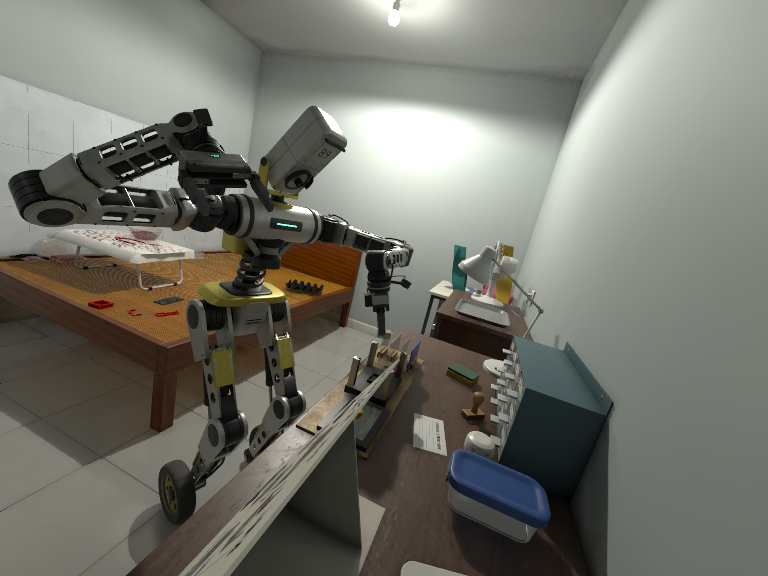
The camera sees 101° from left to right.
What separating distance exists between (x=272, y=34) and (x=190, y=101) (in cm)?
98.3

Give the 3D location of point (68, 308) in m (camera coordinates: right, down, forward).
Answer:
(-1.605, 0.104, 1.603)

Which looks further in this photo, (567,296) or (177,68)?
(177,68)

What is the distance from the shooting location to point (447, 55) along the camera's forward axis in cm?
257.8

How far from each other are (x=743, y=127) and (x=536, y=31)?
7.157ft

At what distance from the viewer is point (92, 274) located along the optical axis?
2.080 metres

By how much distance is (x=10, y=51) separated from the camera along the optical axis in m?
1.785

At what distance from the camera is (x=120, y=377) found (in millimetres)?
1821

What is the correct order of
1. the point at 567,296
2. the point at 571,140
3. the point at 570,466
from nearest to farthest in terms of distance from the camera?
1. the point at 570,466
2. the point at 567,296
3. the point at 571,140

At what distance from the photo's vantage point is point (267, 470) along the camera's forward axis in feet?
1.802

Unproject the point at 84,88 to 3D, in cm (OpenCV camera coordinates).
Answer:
(-201.6, -134.3, 212.0)

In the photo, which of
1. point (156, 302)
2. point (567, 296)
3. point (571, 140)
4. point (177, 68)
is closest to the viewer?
point (567, 296)

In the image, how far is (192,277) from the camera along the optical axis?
97.96 inches

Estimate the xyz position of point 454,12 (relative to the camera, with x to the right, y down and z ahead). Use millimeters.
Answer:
(461, -1800, 2058)

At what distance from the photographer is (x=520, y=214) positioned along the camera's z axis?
2.743 meters

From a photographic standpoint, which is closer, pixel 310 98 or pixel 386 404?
pixel 386 404

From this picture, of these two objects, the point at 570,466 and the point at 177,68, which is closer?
the point at 570,466

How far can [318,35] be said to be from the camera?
2.745 m

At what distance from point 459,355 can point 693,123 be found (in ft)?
3.093

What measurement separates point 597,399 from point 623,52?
1601 millimetres

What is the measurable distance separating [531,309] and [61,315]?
8.107 feet

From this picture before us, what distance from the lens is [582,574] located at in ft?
1.634

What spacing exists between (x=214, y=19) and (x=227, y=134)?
0.923m
